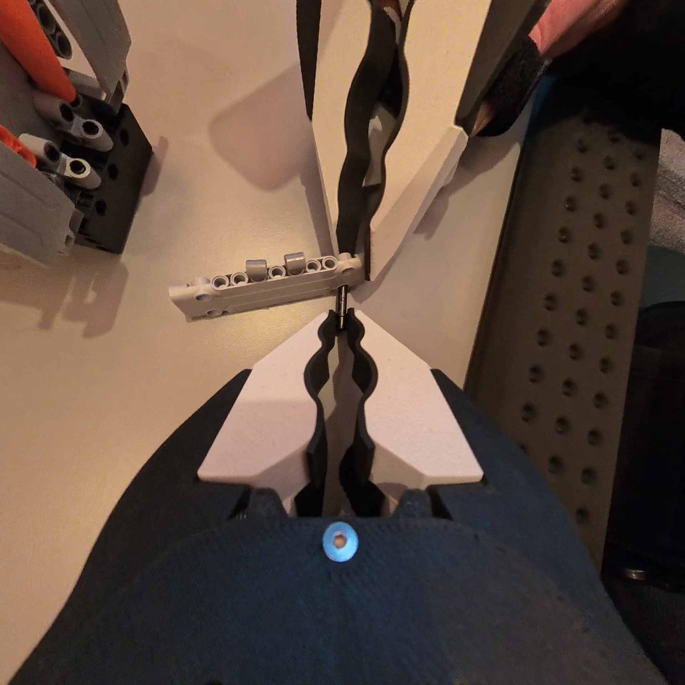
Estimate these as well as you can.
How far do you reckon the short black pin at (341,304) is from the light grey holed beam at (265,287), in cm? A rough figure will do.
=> 4 centimeters.
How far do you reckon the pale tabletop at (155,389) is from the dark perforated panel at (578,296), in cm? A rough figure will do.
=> 23 centimeters.
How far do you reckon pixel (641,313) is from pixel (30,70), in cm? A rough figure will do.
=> 38 centimeters.
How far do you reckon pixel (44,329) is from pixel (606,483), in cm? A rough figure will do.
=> 29 centimeters.
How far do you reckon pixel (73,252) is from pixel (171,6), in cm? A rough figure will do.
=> 14 centimeters.
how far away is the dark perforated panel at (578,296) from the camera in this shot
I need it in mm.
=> 169 millimeters.
